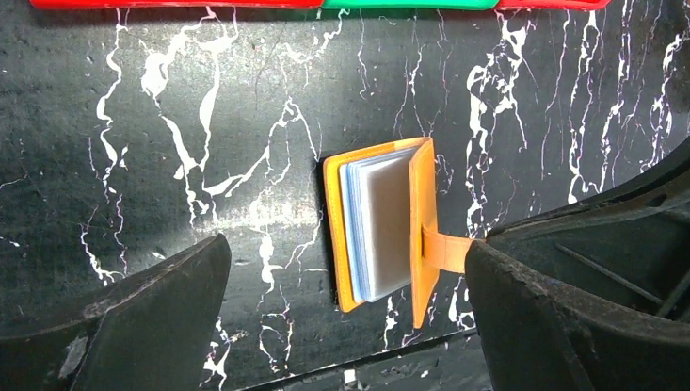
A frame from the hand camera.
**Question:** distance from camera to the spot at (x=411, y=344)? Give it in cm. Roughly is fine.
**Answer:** 32 cm.

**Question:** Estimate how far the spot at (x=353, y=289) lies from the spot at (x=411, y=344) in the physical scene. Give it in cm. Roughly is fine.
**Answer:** 8 cm.

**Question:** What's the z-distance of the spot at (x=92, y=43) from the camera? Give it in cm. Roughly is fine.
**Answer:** 18 cm.

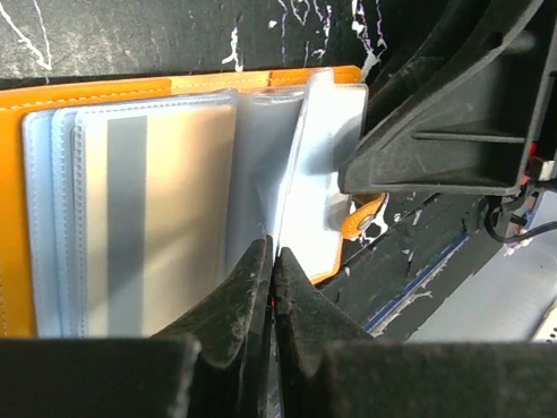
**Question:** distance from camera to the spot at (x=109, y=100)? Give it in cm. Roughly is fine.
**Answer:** 13 cm.

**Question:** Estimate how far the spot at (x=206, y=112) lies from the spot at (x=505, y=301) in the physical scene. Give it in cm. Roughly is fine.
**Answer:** 55 cm.

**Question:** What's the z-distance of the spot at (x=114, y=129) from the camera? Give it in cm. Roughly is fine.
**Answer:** 13 cm.

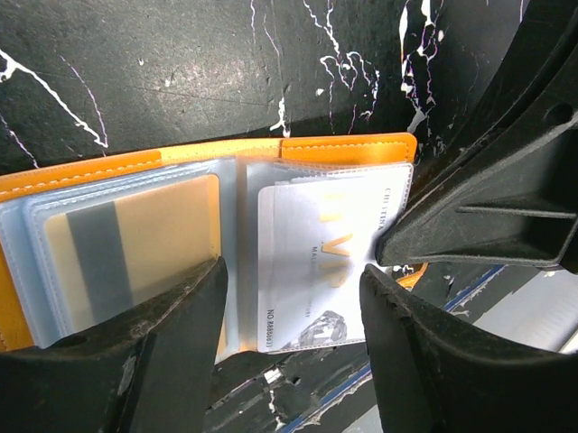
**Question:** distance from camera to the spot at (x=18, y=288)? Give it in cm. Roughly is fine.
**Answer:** 10 cm.

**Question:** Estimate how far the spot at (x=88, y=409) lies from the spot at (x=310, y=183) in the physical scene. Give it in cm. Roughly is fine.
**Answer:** 10 cm.

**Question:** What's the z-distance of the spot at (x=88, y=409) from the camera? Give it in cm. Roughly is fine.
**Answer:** 5 cm.

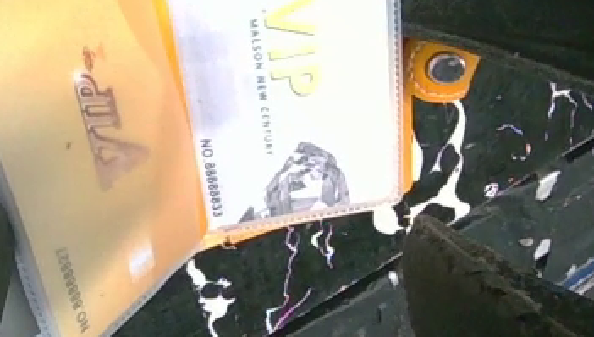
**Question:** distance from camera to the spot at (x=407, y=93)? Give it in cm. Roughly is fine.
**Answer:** 20 cm.

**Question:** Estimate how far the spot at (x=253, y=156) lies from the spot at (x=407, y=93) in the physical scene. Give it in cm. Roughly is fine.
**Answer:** 4 cm.

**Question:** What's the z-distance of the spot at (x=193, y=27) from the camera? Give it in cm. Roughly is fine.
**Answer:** 17 cm.

